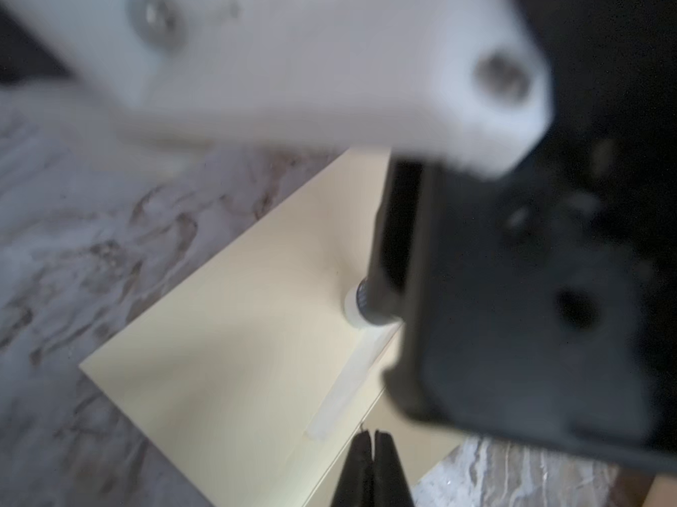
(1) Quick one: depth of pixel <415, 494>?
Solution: I'd estimate 16.4 centimeters.
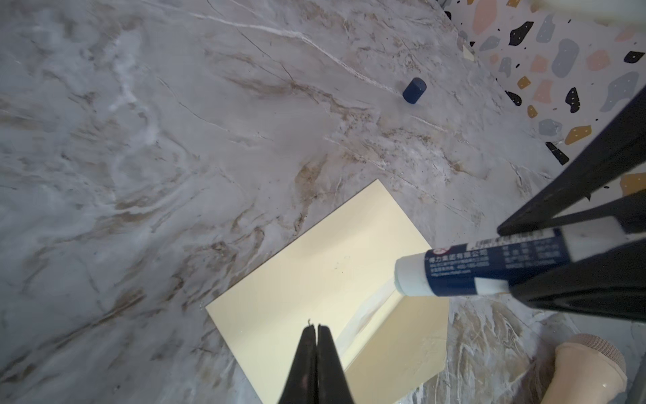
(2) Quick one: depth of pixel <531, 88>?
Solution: I'd estimate 49.0 centimeters.
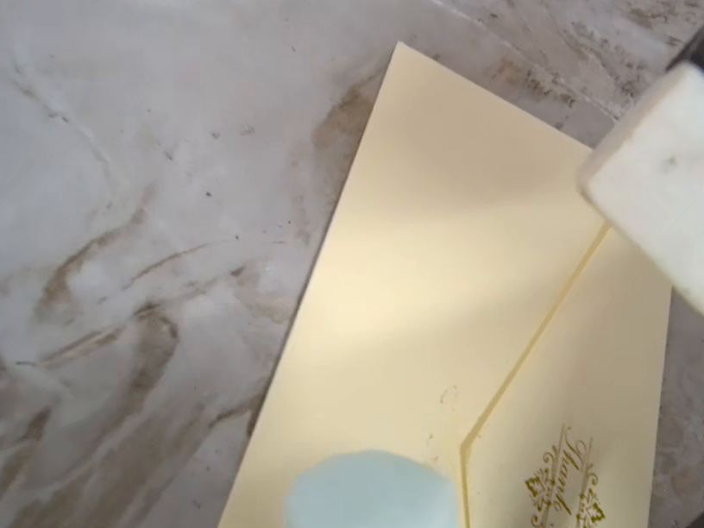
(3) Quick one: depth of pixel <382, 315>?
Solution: I'd estimate 15.3 centimeters.
